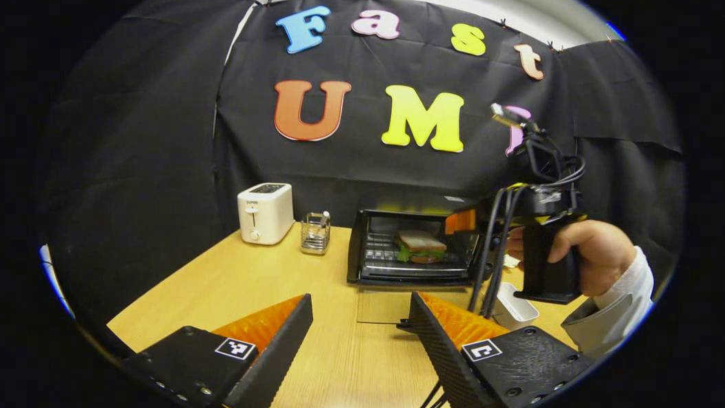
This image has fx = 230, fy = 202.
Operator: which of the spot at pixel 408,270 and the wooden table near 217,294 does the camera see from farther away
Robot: The spot at pixel 408,270, I'd say.
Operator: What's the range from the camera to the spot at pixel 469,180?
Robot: 32.5 inches.
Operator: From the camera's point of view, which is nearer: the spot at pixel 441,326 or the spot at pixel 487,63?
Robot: I'd say the spot at pixel 441,326.
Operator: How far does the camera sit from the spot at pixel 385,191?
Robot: Roughly 33.2 inches.
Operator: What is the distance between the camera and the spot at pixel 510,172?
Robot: It's roughly 31.3 inches from the lens.
